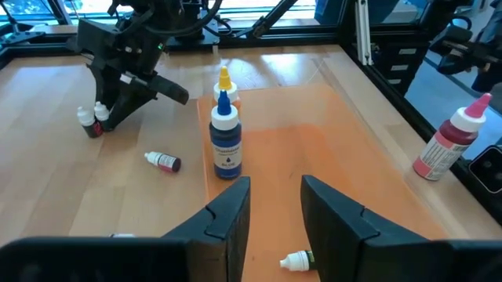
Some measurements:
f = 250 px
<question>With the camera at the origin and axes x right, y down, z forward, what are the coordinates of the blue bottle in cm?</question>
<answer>(-2.9, -1.5, 26.1)</answer>
